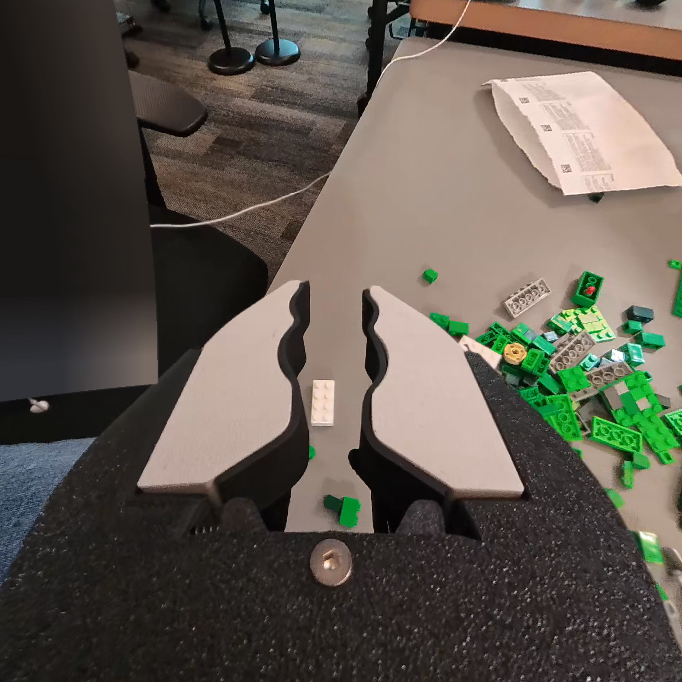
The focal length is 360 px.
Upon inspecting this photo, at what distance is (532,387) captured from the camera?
0.272 metres

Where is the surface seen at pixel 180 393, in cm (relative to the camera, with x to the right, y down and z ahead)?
(-3.6, 1.1, 8.1)

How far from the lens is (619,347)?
0.297 metres

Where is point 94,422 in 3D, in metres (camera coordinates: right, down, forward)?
(-0.341, 0.109, 0.498)

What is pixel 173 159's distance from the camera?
143.6 cm

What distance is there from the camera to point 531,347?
297 mm

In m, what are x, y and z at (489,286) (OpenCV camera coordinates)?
(0.134, -0.052, 0.325)

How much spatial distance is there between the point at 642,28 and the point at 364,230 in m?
0.492

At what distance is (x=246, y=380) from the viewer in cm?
8.5

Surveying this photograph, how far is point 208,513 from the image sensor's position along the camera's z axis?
0.064 meters

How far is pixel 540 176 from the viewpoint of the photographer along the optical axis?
0.389m

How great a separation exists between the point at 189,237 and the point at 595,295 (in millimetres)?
630

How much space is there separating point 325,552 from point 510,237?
1.204 ft

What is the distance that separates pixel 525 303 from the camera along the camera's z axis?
0.312 m

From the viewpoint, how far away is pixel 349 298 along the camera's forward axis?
1.041ft

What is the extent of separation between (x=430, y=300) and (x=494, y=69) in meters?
0.415

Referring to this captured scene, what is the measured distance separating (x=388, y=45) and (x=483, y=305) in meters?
2.243
